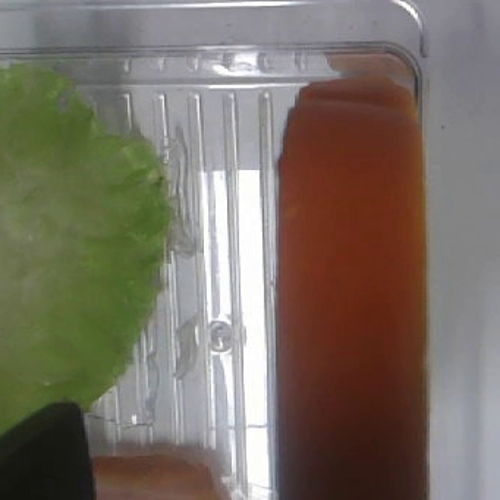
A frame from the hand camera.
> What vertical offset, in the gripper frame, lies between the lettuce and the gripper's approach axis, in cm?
0.8 centimeters up
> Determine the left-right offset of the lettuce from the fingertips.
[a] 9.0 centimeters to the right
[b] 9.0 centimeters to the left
[b] 9.0 centimeters to the left
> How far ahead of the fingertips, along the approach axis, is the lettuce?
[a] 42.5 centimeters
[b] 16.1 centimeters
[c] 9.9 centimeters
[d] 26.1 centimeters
[c] 9.9 centimeters
